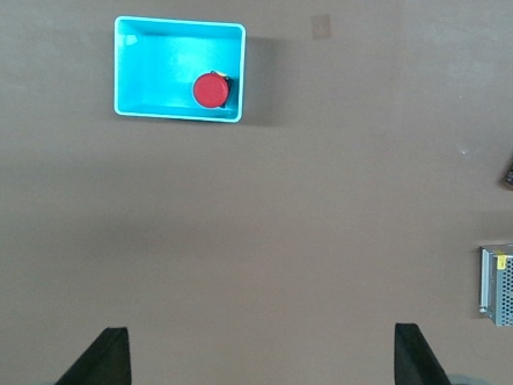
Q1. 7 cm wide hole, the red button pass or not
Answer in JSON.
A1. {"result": true}

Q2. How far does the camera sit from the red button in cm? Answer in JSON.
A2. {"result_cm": 49.4}

